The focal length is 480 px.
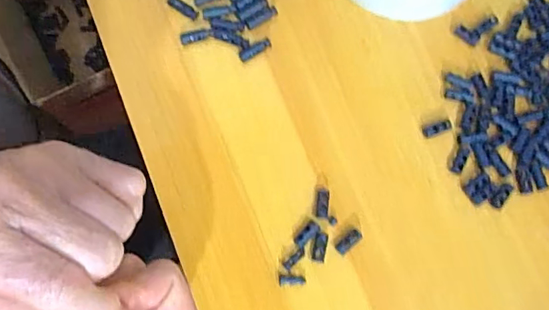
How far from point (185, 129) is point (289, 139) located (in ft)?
0.226

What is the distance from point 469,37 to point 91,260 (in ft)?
0.934

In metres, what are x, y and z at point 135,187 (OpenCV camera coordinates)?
(-0.062, 0.015, 0.216)

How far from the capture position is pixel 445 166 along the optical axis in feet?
1.047

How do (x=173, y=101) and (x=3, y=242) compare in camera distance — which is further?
(x=173, y=101)

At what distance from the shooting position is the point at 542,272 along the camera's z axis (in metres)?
0.311

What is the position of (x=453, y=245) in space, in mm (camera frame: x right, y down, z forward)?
(116, 58, 310)

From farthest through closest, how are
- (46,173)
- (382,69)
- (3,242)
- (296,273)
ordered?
(382,69)
(296,273)
(46,173)
(3,242)

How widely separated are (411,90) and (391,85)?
15mm

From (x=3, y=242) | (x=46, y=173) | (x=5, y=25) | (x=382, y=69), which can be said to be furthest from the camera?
(x=5, y=25)

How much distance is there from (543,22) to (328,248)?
0.222 metres

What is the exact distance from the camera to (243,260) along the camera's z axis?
300 mm

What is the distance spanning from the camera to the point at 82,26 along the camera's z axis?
854mm

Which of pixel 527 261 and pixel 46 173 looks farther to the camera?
pixel 527 261

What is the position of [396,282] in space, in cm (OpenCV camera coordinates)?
(7.7, 8.0, 30.4)

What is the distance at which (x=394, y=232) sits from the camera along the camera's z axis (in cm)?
31.0

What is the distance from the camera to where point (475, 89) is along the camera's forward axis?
1.072ft

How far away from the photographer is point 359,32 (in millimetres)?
342

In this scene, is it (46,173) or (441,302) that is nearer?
(46,173)

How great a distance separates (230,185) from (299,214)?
0.048 metres

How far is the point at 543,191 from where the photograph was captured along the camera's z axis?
0.316 metres

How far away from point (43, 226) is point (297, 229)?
164mm

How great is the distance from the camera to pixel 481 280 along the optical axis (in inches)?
12.13
